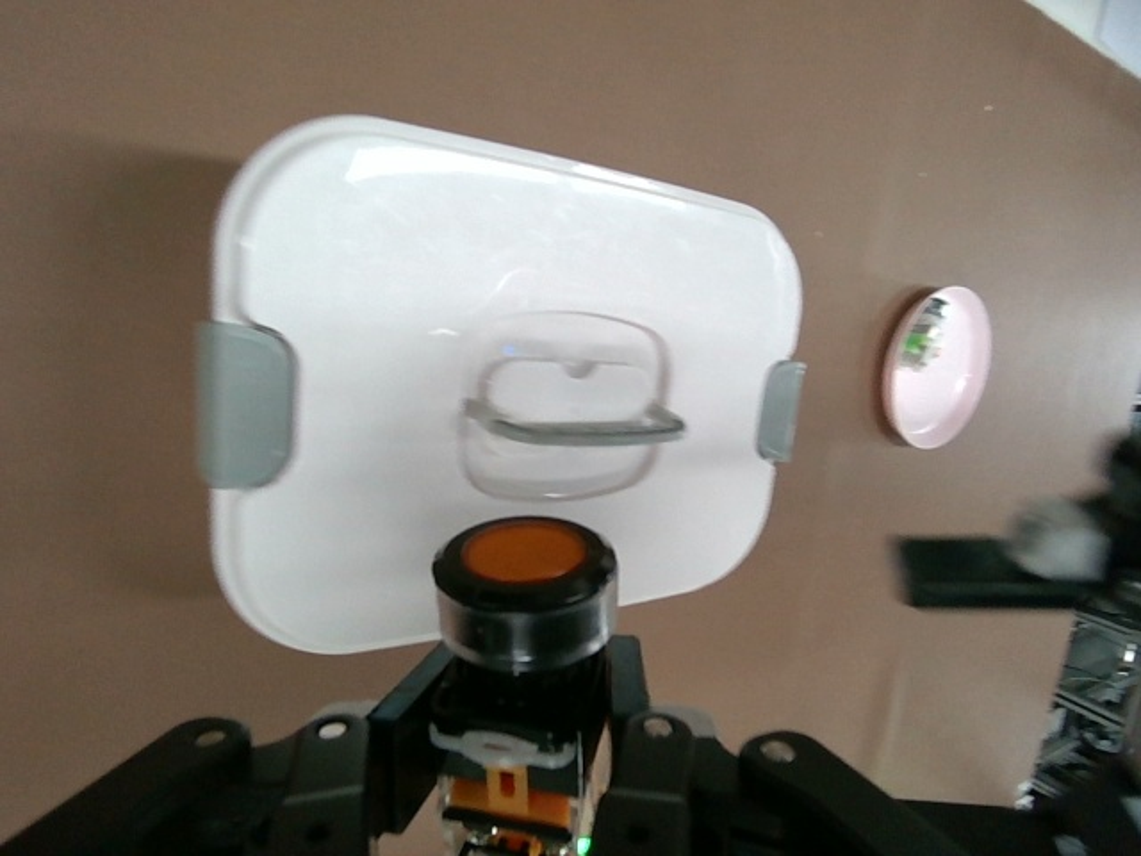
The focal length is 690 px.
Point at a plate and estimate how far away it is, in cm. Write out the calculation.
Position in the image: (936, 364)
Edges: (916, 447), (956, 286)
Span in pixels = √((956 − 916)² + (447 − 286)²) = 166 px
True span ≈ 18.3 cm
Distance = focal length × true span ÷ span in pixels = 690 × 18.3 ÷ 166 = 76.1 cm
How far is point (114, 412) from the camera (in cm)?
37.7
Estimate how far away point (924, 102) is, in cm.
68.1
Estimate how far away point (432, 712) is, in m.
0.13
